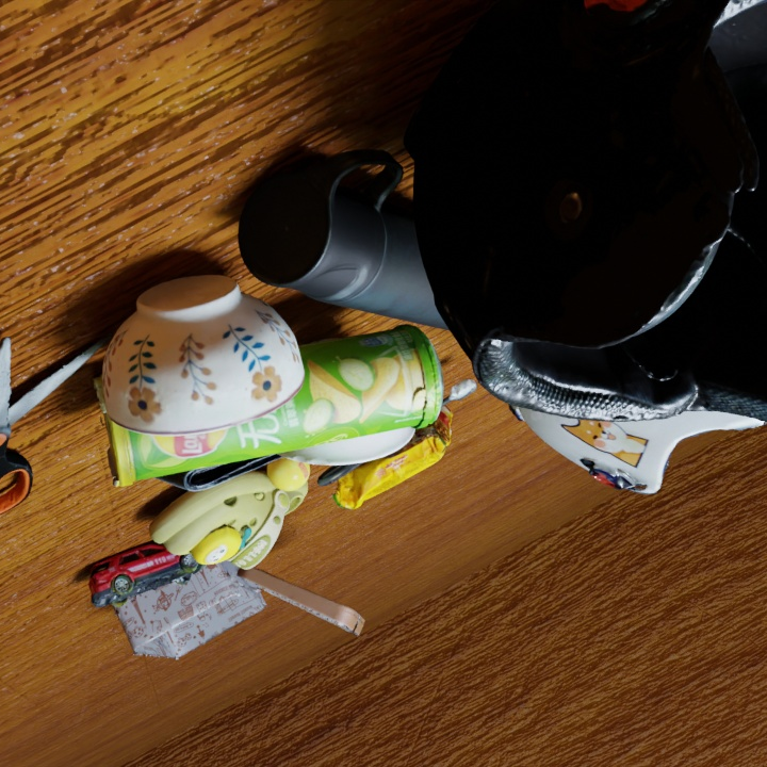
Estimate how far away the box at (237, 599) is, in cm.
110.2
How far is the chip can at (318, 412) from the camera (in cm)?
63.4
